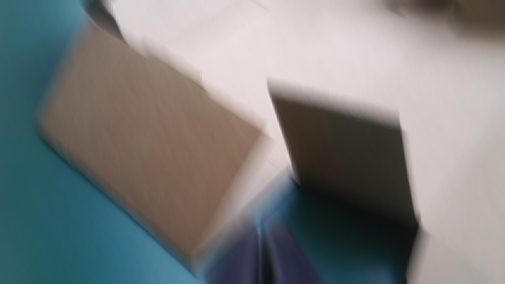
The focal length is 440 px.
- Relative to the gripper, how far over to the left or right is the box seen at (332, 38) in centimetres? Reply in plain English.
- Seen from the wrist camera, the box seen at (332, 38) is offset from the fingertips by 8.1cm to the right.
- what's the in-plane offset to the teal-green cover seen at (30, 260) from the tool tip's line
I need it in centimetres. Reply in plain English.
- The lateral and vertical move bringing the gripper in line with the teal-green cover seen at (30, 260) is 14.6cm to the left and 10.1cm down.
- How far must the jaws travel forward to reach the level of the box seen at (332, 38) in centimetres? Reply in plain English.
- The forward distance from the fingertips along the gripper's axis to the box seen at (332, 38) is 37.3cm.
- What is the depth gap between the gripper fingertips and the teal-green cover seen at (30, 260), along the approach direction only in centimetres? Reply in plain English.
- Only counting the approach direction, the teal-green cover seen at (30, 260) is forward of the fingertip plane by 13.9cm.
